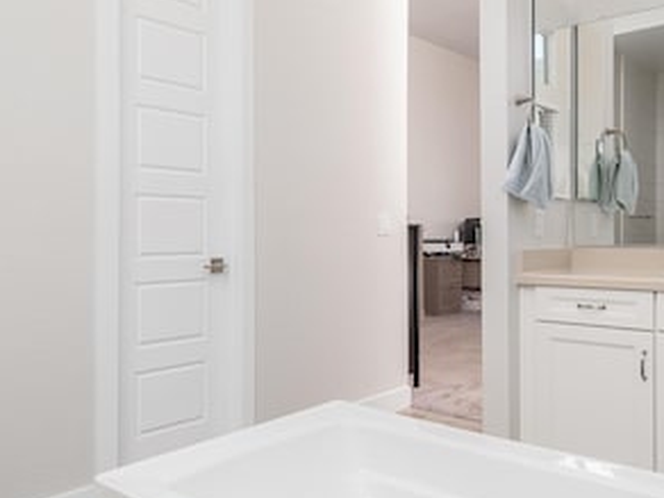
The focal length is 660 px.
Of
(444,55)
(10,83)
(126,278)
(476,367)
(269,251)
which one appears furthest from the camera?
(444,55)

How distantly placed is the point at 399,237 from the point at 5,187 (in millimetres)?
2204

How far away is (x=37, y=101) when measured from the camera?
210cm

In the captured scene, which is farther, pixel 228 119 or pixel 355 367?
pixel 355 367

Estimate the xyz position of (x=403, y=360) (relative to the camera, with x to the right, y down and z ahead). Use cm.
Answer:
(40, 64, 377)

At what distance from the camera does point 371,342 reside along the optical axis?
3.54 meters

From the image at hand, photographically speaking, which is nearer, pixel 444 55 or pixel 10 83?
pixel 10 83

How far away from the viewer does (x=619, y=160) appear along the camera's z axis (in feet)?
9.14

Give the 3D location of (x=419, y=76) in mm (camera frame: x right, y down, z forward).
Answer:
(1003, -2013, 7719)

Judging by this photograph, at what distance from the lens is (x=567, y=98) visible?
2.86 metres

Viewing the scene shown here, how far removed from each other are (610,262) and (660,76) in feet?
2.53

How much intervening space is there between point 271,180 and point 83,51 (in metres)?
0.98

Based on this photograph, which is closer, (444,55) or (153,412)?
(153,412)

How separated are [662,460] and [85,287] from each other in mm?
1971

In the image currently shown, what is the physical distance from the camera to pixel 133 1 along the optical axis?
2.44 metres

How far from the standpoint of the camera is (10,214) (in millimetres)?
2034

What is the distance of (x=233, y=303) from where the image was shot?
278 centimetres

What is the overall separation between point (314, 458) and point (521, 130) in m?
1.66

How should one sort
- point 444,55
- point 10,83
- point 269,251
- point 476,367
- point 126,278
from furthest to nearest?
point 444,55, point 476,367, point 269,251, point 126,278, point 10,83

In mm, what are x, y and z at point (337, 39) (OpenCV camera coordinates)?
(21, -1035, 3262)

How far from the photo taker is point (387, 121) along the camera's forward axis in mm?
3608

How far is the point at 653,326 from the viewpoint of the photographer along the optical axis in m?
2.15

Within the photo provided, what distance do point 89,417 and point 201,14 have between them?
1632 millimetres
